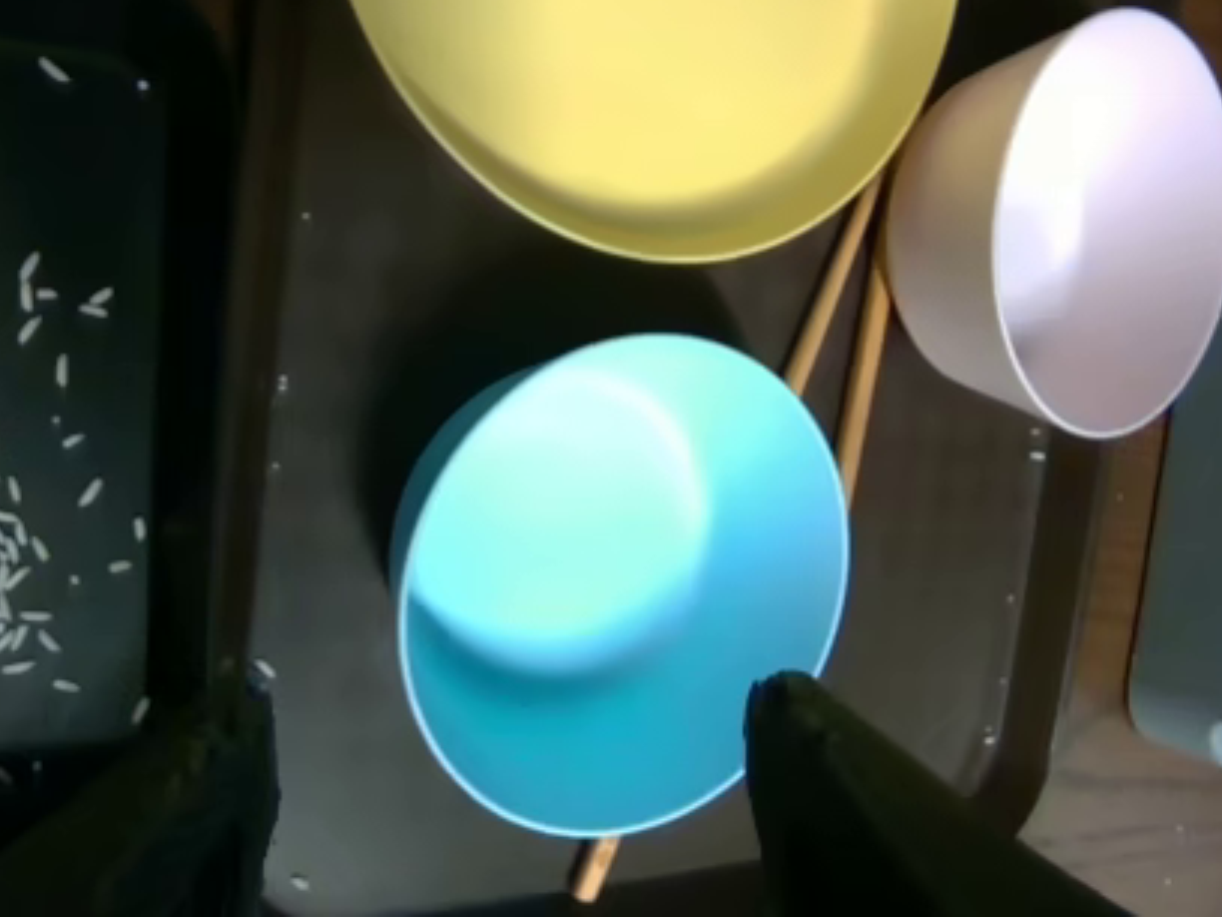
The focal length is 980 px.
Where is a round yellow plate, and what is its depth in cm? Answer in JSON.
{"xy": [654, 7], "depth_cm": 25.9}
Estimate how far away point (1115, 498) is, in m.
0.366
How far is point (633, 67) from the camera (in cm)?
25.8
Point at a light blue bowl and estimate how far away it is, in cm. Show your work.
Location: (621, 543)
Edge pixels: (399, 585), (843, 585)
Apparent size = 843 - 399 = 444 px
Real size ~ 11.3 cm
Depth = focal length * real size / apparent size = 980 * 11.3 / 444 = 24.9 cm
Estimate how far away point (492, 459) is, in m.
0.251
